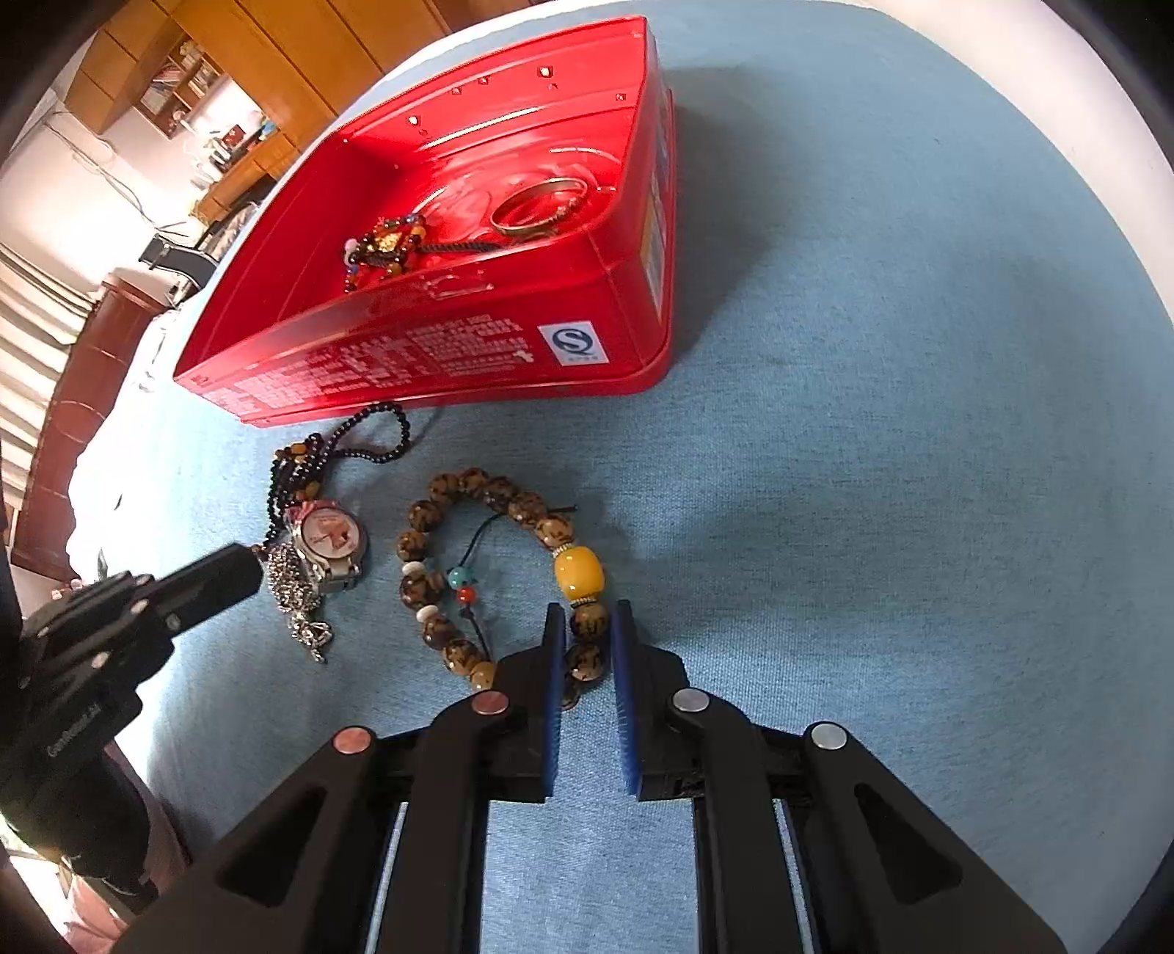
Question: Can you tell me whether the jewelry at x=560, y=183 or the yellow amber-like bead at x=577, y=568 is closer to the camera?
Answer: The yellow amber-like bead is closer.

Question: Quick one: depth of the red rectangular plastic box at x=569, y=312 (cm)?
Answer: 10.6 cm, roughly.

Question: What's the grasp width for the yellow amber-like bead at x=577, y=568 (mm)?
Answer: About 12 mm, judging by the image.

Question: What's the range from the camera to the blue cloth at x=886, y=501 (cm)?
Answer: Roughly 10.9 cm.

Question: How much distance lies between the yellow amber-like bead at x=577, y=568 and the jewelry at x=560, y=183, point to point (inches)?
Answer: The distance is about 7.4 in.

